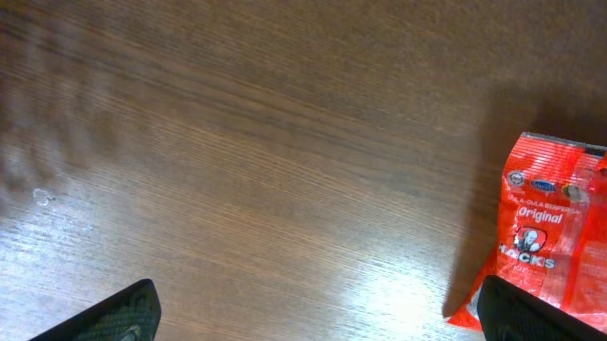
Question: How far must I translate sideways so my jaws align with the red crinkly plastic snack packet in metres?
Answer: right by 0.149

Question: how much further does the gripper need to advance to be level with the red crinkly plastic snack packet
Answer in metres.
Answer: 0.085

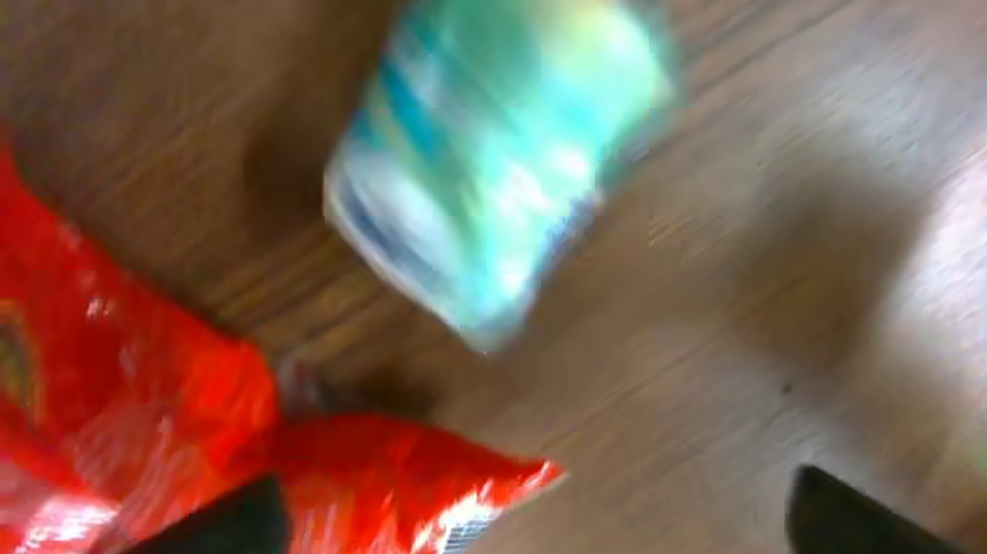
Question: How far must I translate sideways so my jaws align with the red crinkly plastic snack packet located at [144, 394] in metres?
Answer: left by 0.088

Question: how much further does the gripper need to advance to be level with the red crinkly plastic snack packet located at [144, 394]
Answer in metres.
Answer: 0.029

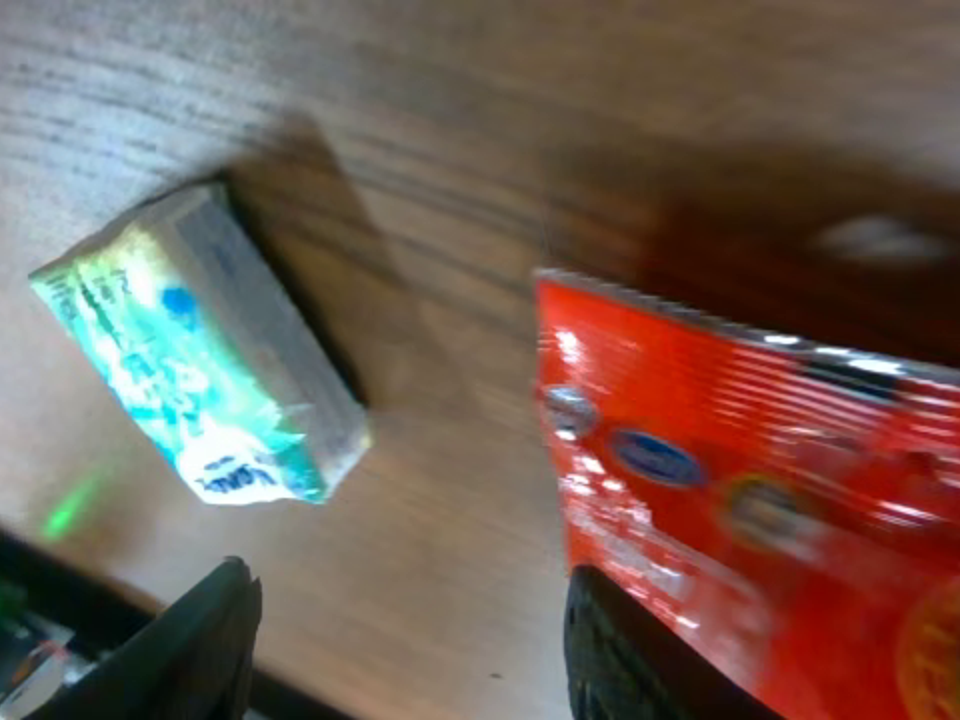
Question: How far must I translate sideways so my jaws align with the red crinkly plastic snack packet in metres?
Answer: right by 0.059

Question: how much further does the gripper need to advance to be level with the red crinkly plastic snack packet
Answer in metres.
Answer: 0.007

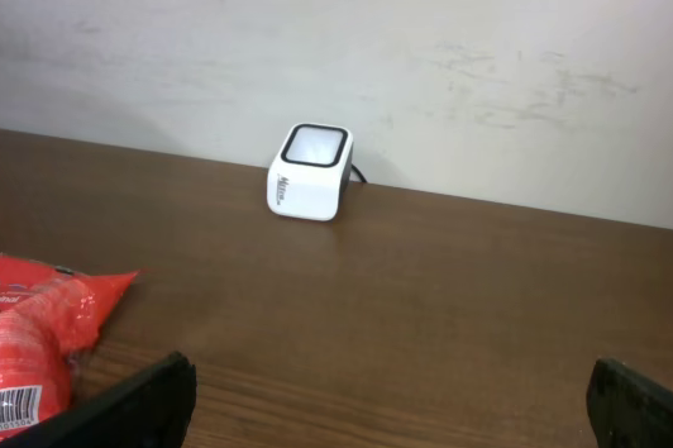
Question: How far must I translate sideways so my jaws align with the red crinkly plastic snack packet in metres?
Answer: left by 0.235

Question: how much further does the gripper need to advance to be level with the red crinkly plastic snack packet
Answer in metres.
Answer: 0.161

